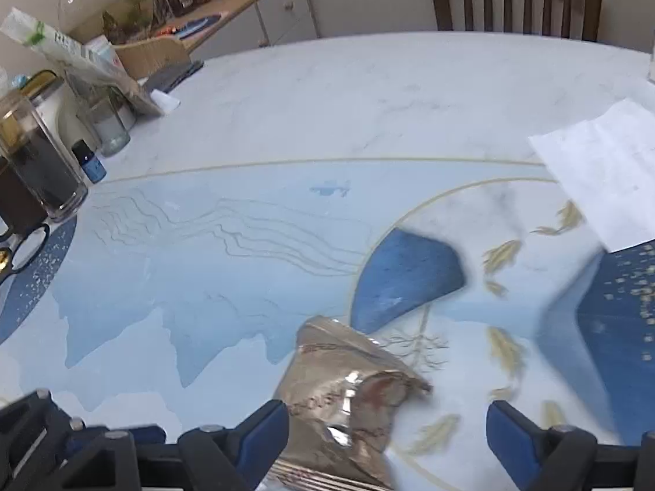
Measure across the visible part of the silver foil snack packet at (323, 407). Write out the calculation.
Real size: about 6.5 cm
Edges: (275, 392), (390, 428)
Size in pixels = sqrt((390 - 275)^2 + (428 - 392)^2) = 121 px
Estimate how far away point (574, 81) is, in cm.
41.2
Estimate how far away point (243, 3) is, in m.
0.742
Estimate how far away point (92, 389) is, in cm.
27.8
